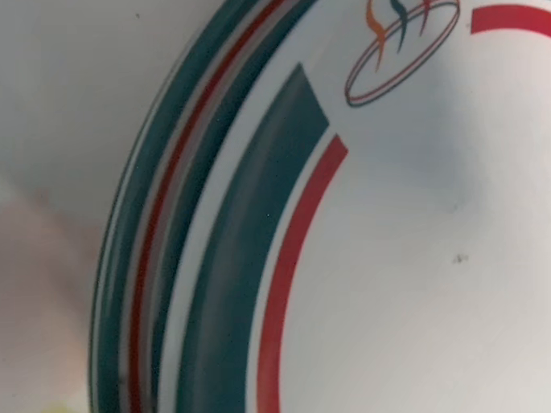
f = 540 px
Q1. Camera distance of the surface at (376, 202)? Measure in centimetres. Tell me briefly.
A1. That's 12.5 centimetres.

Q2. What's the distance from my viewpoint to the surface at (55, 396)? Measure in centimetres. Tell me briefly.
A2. 12.9 centimetres from the camera.

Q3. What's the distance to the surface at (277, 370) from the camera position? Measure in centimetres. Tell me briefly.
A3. It's about 11.7 centimetres away.

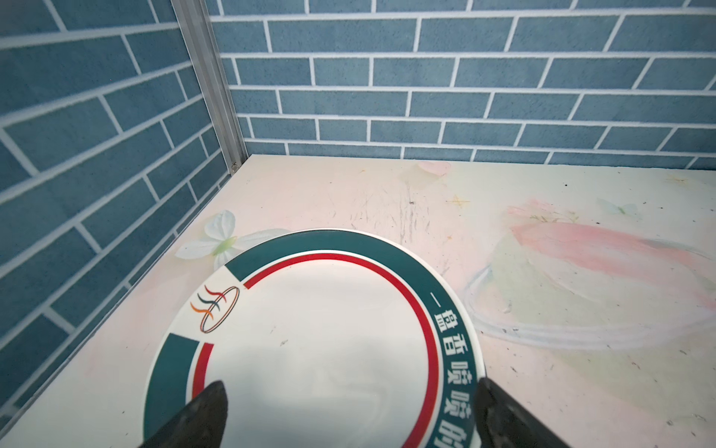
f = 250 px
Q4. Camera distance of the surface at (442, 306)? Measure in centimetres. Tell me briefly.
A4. That's 16.2 centimetres.

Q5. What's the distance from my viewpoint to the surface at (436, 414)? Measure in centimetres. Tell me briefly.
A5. 12.2 centimetres from the camera.

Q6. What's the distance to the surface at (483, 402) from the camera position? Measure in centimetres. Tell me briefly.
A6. It's about 8.5 centimetres away.

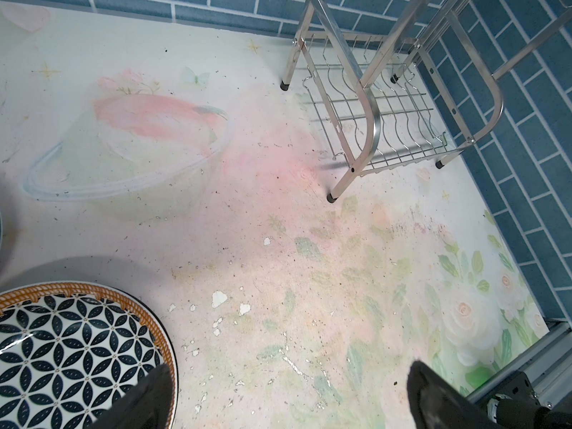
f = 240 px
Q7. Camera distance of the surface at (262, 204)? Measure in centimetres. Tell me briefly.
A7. That's 36.7 centimetres.

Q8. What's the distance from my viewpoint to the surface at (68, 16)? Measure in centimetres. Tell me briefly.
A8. 37.9 centimetres from the camera.

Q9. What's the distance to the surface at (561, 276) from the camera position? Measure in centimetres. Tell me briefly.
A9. It's about 49.4 centimetres away.

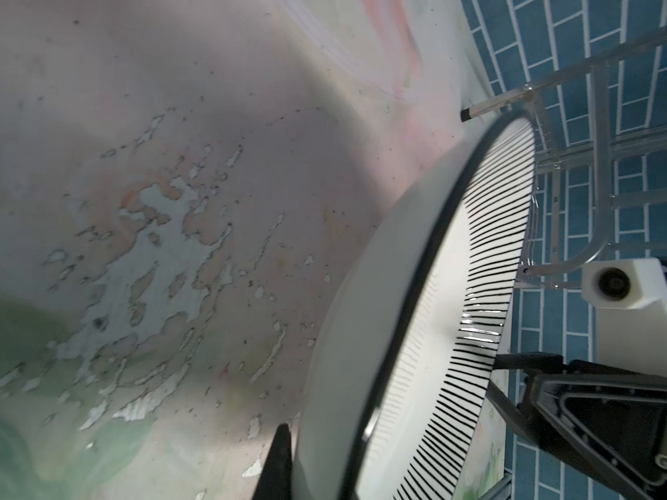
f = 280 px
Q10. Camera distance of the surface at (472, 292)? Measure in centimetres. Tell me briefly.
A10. That's 19.4 centimetres.

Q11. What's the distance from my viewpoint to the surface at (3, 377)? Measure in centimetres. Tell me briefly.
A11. 8.4 centimetres from the camera.

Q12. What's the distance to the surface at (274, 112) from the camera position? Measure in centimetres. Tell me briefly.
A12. It's about 18.4 centimetres away.

